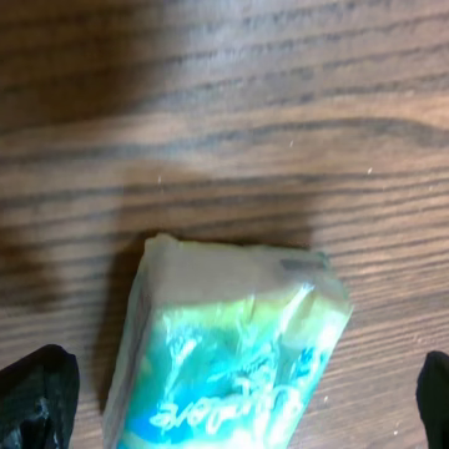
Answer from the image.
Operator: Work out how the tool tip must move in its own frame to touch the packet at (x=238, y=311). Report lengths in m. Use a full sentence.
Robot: In gripper coordinates, the offset from the fingertips to the packet at (x=238, y=311) is 0.000 meters left, 0.017 meters up and 0.001 meters back.
